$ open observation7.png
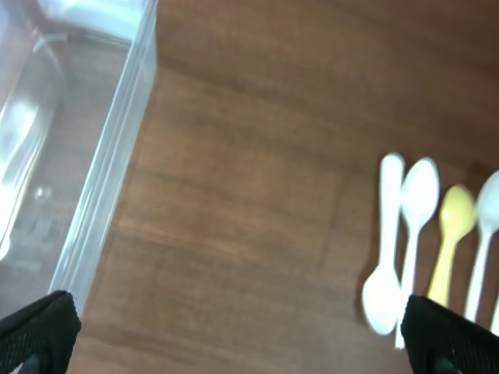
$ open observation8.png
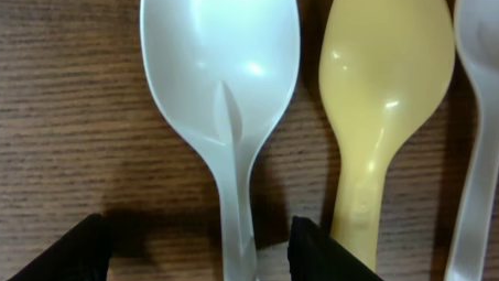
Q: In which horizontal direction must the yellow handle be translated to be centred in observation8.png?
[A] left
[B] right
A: [A]
